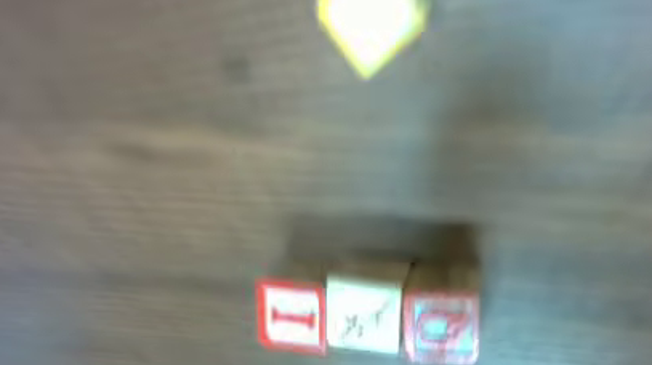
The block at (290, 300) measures 3 centimetres across.
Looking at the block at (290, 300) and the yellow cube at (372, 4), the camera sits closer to the yellow cube.
